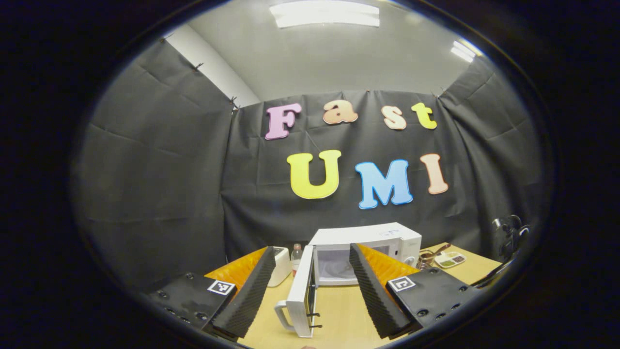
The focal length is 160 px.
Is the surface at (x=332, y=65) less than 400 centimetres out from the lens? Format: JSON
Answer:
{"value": true}
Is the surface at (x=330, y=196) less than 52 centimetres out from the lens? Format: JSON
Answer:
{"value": false}
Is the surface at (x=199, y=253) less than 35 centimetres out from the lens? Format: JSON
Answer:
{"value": false}
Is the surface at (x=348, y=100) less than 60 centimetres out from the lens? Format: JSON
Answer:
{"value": false}
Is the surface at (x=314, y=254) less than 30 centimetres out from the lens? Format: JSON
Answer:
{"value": false}
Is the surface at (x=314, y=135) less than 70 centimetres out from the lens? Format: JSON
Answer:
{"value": false}
